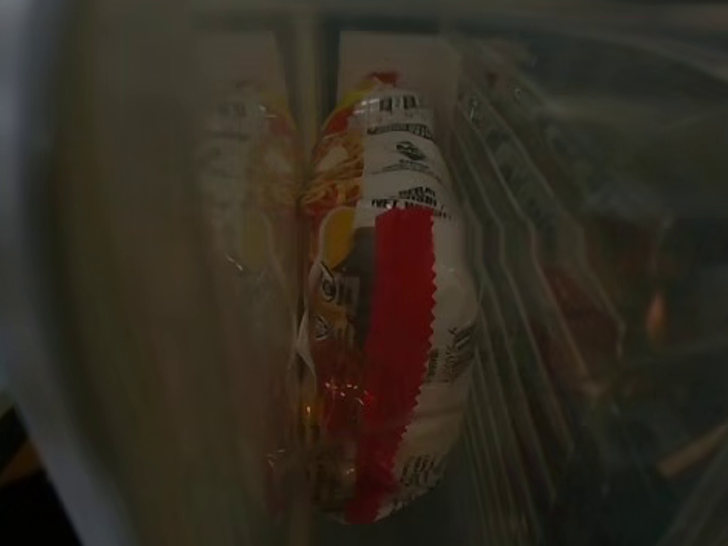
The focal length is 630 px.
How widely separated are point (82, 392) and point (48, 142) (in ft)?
0.133

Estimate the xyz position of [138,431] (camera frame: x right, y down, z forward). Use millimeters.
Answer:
(-38, 26, 103)

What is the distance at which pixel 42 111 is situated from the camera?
0.091 metres

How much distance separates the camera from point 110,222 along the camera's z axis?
80 mm

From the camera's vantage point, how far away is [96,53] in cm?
11.0

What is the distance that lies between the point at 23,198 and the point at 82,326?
0.059 ft

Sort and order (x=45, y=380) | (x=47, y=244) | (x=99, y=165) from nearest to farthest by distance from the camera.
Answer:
(x=45, y=380) < (x=99, y=165) < (x=47, y=244)

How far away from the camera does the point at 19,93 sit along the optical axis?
0.281ft

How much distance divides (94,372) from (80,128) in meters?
0.043

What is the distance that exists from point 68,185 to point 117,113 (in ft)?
0.155

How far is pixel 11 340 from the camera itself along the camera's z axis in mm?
64

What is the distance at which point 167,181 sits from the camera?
108mm

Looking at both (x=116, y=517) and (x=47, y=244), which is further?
(x=47, y=244)

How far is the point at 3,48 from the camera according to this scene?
3.56 inches

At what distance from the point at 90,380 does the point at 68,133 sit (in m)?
0.042

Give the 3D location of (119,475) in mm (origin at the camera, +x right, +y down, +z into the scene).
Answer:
(-34, 28, 85)

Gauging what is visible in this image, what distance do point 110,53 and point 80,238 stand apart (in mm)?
33

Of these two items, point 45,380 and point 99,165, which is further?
point 99,165

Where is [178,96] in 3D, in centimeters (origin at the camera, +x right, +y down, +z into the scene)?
(-3.8, -3.6, 12.7)

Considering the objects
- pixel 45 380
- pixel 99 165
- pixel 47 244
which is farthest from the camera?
pixel 47 244

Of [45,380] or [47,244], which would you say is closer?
[45,380]

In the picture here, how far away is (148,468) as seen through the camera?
0.104m

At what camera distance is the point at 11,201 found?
0.257 feet
